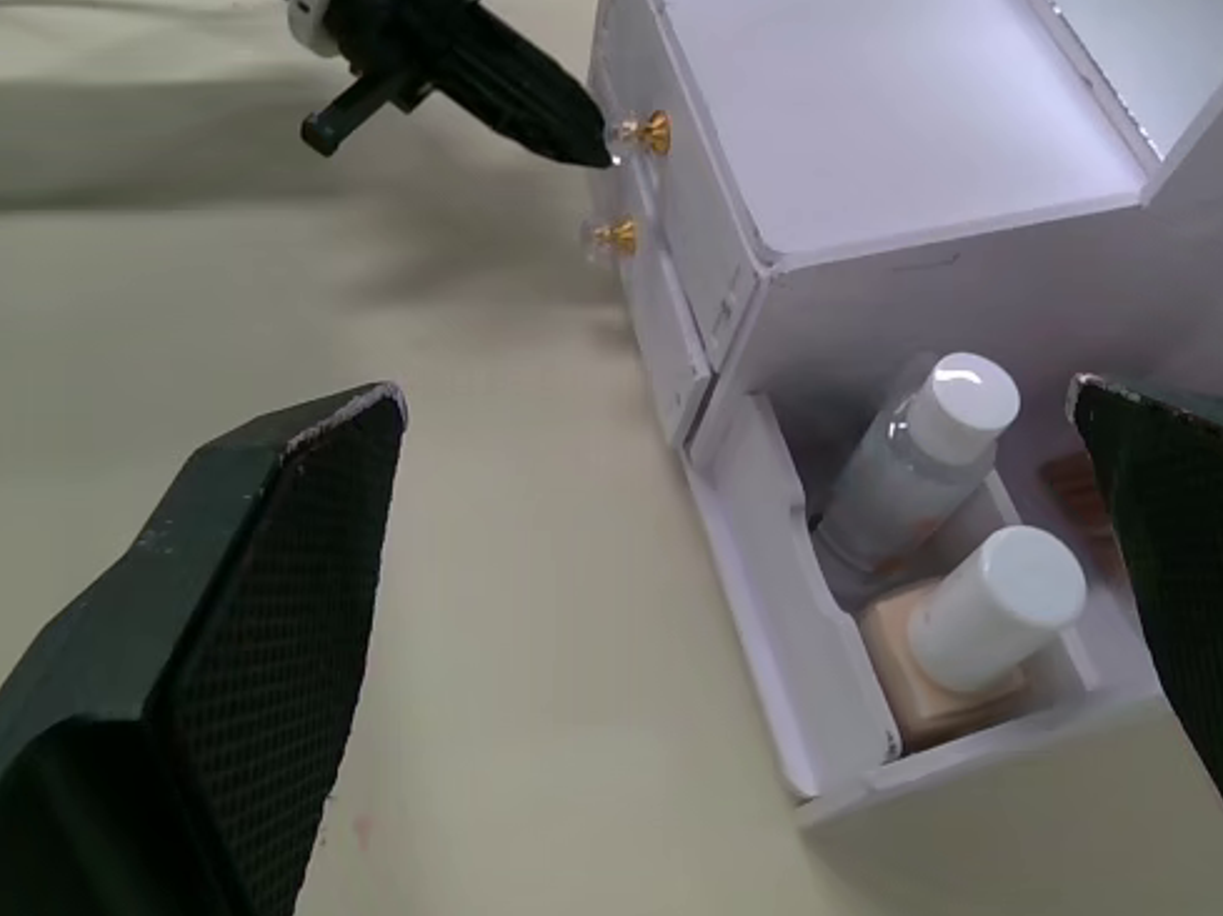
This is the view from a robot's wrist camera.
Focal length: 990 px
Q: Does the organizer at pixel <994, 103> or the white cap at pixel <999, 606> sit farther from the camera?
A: The farther one is the organizer.
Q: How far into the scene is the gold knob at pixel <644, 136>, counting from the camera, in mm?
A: Close to 301 millimeters.
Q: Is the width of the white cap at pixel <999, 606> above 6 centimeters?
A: nope
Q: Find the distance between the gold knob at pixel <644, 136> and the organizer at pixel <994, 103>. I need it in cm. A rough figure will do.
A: They're about 11 centimeters apart.
